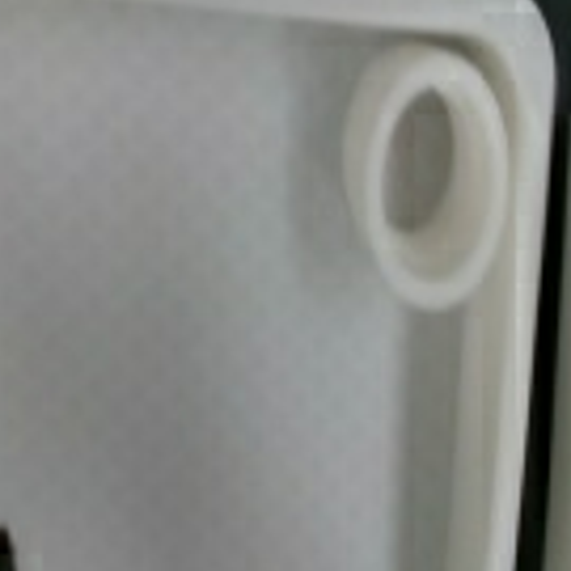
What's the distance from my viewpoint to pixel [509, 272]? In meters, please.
0.164 meters, roughly.

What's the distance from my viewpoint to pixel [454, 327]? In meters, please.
0.189 meters, roughly.

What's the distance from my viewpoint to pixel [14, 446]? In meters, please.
0.180 meters, roughly.

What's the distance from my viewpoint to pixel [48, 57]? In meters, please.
0.167 meters, roughly.

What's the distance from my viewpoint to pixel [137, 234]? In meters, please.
0.176 meters, roughly.

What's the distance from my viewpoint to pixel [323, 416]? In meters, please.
0.189 meters, roughly.

